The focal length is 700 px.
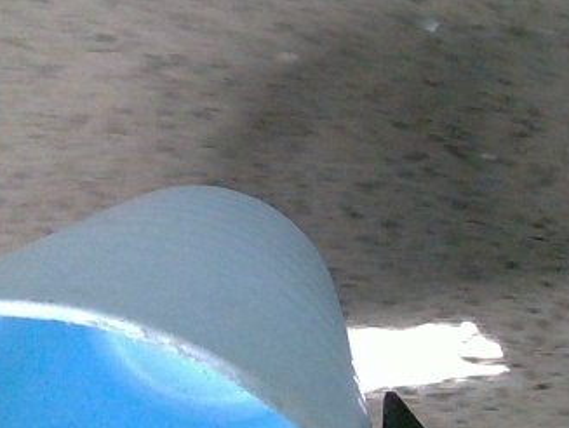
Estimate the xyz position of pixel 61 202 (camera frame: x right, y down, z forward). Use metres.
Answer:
(-0.062, -0.003, 0.194)

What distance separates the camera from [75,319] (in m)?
0.066

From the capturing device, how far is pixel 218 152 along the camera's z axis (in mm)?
193

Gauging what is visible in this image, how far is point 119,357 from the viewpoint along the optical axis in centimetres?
16.4

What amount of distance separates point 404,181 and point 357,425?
0.373 feet

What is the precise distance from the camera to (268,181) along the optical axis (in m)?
0.193

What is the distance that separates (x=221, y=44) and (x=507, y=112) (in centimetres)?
7.9

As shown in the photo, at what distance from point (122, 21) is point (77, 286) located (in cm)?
13.1

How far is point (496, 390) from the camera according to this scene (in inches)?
7.57

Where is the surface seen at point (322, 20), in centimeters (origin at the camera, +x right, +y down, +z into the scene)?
(1.0, -5.2, 19.0)

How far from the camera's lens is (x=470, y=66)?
187 millimetres

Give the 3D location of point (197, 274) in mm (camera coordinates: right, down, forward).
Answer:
(-11, 8, 90)

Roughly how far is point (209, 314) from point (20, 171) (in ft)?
0.455

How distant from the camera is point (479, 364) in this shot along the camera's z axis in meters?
0.192

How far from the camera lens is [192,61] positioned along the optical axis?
7.50 inches

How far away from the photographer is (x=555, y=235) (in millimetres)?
185

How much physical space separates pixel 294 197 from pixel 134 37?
6.1 cm

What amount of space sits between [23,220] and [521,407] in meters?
0.151
